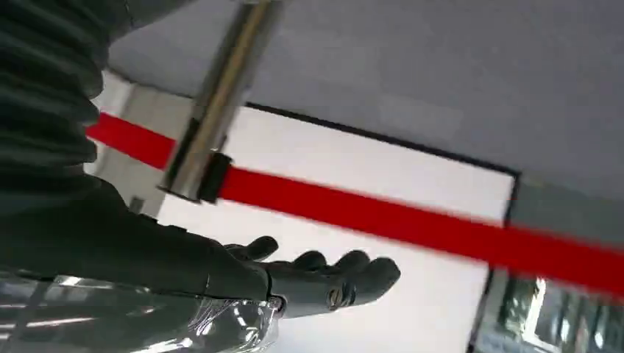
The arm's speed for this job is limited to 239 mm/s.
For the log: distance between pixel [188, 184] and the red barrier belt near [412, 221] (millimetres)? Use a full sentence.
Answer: The real-world distance between pixel [188, 184] and the red barrier belt near [412, 221] is approximately 266 mm.
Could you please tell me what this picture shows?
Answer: A black robotic hand reaches across a tilted view with a red band, a shiny metal post and a large white panel behind it.
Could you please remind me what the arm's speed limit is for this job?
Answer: 239 mm/s
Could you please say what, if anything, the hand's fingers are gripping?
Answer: Nothing that can be clearly seen
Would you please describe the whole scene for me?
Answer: The view is tilted and a little blurry, with a black robotic hand and a dark, ridged sleeve-like part on the left. A red band runs across the picture past a shiny metal post, in front of a white panel with a dark edge. There is a plain grey surface at the top and some clear, crinkled plastic at the lower left.
